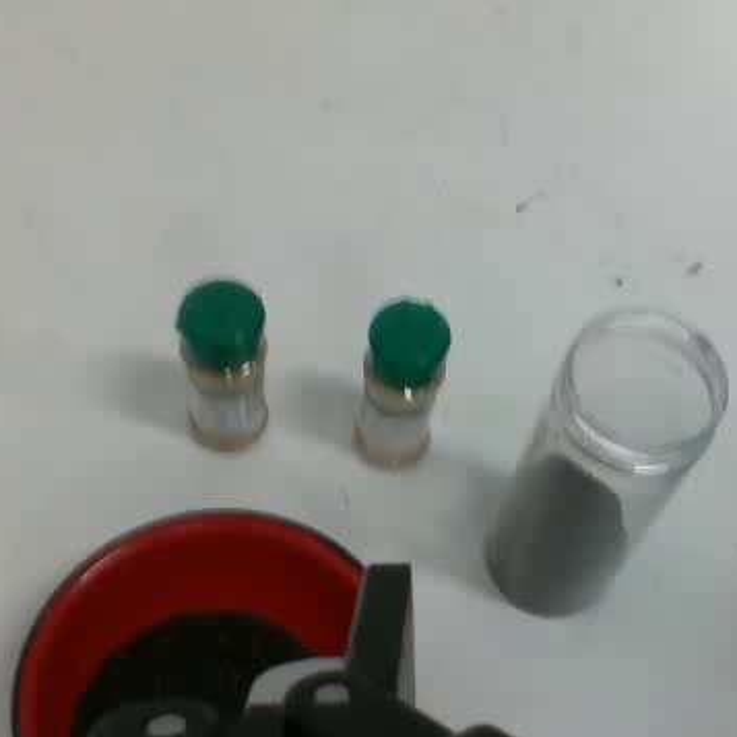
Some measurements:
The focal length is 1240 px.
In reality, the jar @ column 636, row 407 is 6 centimetres wide.
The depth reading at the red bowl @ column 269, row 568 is 55 centimetres.
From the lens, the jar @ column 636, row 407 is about 46 centimetres away.
